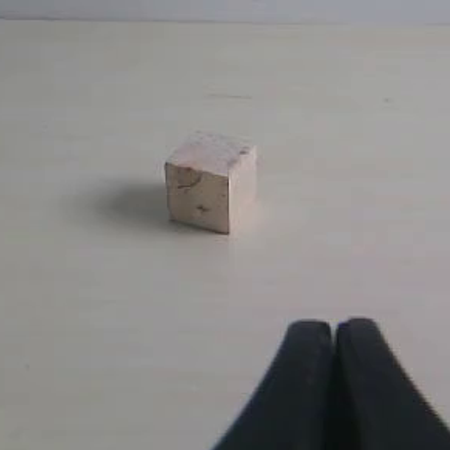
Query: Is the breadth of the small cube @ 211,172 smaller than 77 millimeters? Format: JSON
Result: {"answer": true}
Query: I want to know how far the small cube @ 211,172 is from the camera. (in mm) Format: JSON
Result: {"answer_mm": 417}
